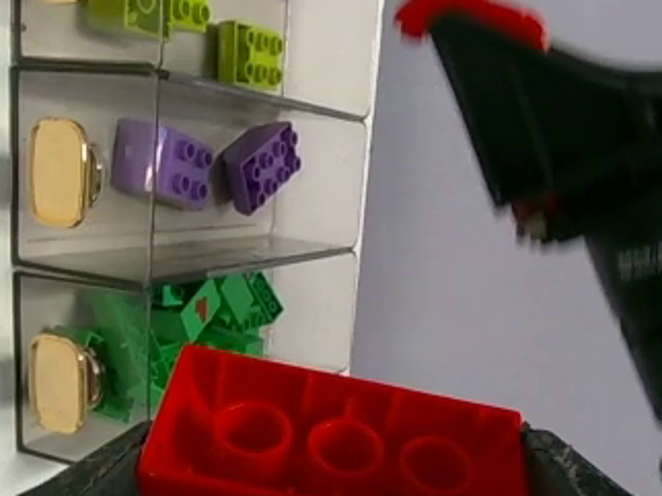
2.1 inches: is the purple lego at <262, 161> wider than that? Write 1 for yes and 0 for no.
0
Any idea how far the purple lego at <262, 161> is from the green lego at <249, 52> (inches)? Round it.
2
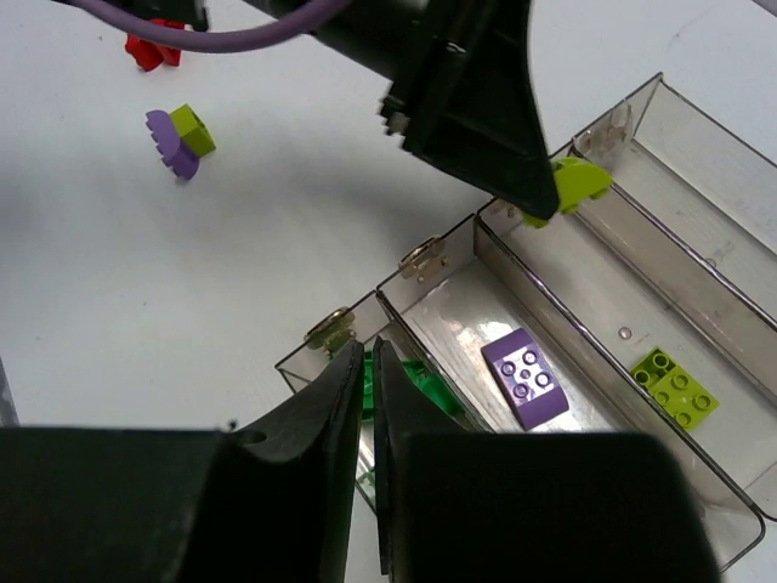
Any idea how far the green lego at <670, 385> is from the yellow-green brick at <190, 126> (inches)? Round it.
17
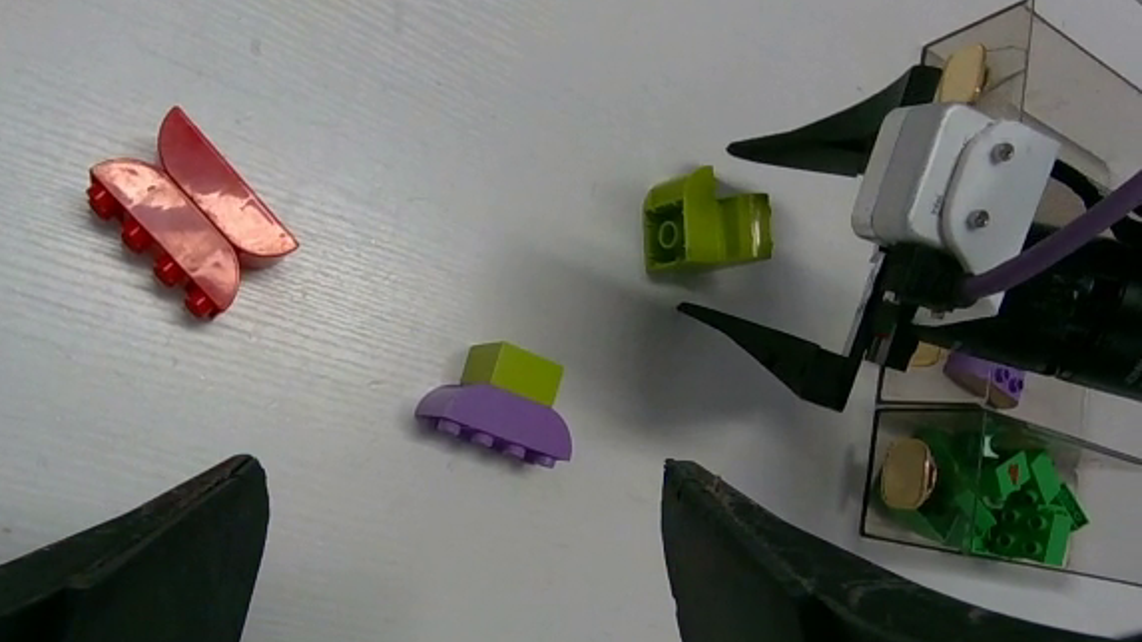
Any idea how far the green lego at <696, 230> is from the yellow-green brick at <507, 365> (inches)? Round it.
5
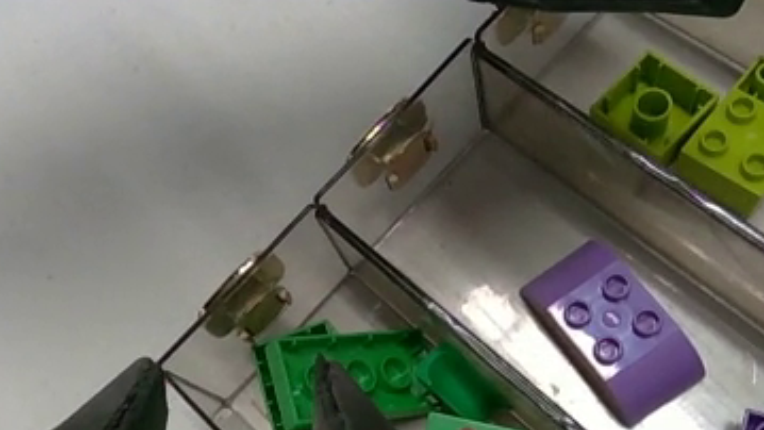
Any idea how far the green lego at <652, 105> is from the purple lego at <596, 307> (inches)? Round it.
3
